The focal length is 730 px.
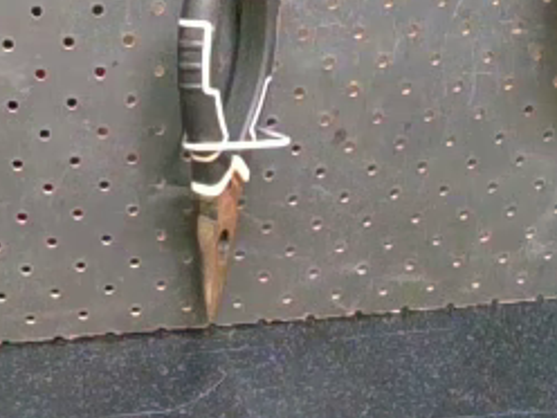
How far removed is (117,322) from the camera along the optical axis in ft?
1.159

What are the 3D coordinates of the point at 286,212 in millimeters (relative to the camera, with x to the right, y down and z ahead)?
(2, 2, 363)

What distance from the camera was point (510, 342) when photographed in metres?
0.389

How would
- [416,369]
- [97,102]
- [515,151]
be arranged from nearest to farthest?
[97,102], [416,369], [515,151]

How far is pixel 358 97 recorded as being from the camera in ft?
1.167

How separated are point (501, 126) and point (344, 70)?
0.290ft

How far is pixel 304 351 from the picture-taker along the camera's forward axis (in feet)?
1.192

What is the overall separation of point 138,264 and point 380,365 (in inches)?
4.94

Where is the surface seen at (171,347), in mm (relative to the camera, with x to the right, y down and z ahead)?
(-53, 68, 354)

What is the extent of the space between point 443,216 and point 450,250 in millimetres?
20

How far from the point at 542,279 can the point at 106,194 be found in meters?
0.241

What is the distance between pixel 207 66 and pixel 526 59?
166mm

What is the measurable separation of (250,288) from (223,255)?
0.120 feet

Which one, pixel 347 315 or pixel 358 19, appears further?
pixel 347 315

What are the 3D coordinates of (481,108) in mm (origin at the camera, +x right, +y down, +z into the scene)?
(94, -47, 378)

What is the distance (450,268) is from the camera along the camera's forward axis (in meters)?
0.404

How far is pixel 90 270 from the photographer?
13.36 inches

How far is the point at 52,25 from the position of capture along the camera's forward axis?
29.8 centimetres

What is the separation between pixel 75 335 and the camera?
0.348 meters

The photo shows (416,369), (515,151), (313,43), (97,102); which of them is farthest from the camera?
(515,151)

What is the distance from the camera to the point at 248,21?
317 mm

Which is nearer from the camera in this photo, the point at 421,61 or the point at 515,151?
the point at 421,61

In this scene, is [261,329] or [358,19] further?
[261,329]
